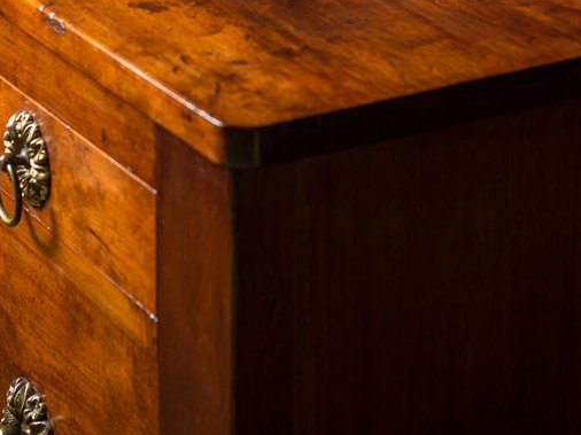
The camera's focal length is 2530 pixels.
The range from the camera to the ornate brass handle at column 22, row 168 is 181.9 cm.
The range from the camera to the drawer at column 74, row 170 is 177.7 cm.
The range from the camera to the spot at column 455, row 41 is 169.5 cm.
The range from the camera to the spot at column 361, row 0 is 175.5 cm.
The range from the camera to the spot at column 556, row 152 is 171.8 cm.
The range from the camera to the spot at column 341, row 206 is 165.8 cm.
